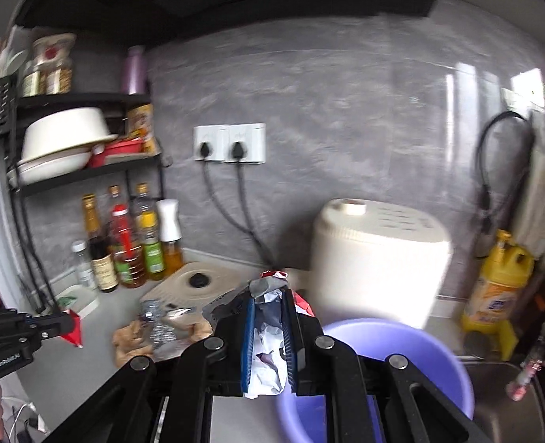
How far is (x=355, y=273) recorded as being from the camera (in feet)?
0.92

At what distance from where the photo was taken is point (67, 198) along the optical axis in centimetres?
47.0

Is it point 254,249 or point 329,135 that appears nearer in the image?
point 329,135

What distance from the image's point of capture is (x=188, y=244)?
66.7cm

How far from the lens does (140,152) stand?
511 mm

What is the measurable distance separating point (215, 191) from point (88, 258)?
0.39 meters

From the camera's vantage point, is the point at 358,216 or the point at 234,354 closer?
the point at 234,354

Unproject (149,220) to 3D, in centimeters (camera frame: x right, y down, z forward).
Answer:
(-30.7, -0.6, 55.2)

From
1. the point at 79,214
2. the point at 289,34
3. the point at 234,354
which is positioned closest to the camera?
the point at 234,354

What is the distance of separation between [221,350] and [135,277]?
1.930ft

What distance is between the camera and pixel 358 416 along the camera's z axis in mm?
43

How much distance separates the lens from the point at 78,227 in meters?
0.52

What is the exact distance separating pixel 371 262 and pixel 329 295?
0.251 ft

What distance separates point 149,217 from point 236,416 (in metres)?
0.48

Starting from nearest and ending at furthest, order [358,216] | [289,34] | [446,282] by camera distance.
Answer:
1. [358,216]
2. [289,34]
3. [446,282]

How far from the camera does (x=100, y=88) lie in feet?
1.57

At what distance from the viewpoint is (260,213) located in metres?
0.56

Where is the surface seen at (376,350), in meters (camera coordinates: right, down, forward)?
(0.129, 0.156, 0.247)

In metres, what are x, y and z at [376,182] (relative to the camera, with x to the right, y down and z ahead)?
(0.210, -0.081, 0.454)

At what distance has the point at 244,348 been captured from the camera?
0.08m

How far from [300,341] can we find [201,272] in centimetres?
56.4

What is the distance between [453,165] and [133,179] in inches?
33.14

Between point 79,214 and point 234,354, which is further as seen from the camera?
point 79,214
